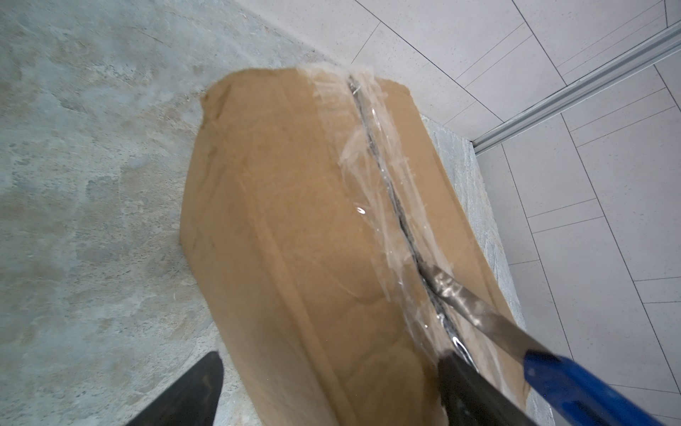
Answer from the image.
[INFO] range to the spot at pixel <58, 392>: 0.140 m.
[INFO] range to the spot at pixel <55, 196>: 0.163 m.
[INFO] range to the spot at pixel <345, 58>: 0.414 m.
